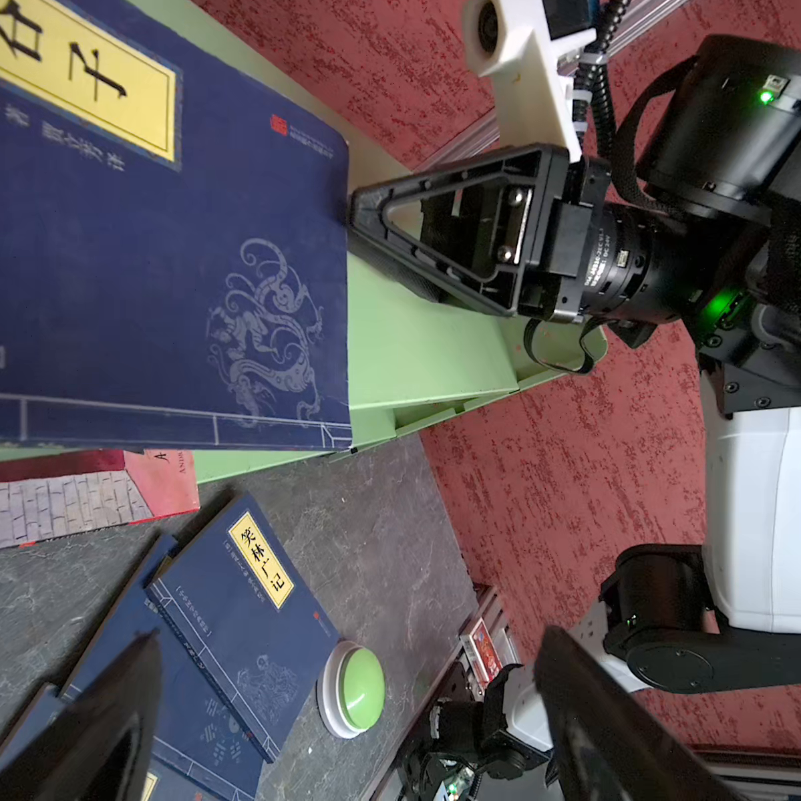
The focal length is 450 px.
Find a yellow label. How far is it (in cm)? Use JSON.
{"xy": [246, 535], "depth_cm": 44.9}
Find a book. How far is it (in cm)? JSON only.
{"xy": [242, 610], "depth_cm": 41.8}
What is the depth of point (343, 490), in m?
0.624
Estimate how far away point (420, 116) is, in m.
0.693
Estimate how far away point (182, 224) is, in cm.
14.5
